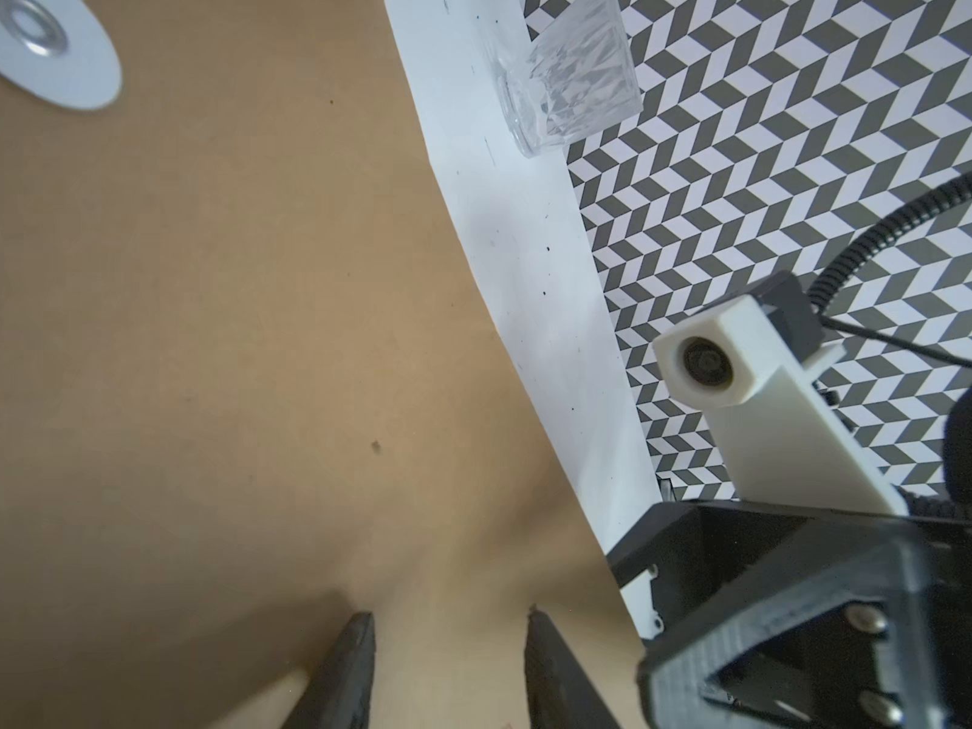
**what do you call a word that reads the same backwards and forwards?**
a palindrome

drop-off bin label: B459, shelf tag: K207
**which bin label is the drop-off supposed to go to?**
the drop-off goes to bin B459.

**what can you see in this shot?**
there's a brown surface with a white border, a pale rounded piece with a metallic ring, a clear plastic container, black gripper fingers, a white mount with a small round lens-like part, some black cables and a grey and white patterned background.

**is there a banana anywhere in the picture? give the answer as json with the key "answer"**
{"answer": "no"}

**Before grasping the point @ (31, 39), what lateral and vertical alignment move is needed (m)?**
left: 0.072 m and up: 0.108 m

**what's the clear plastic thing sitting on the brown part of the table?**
the clear plastic thing is actually over by the white strip and the patterned area, not on the brown part.

**After a 0.076 m push forward along its pointing axis, is the end effector still shy of the point @ (31, 39)? Answer yes or no.**
no

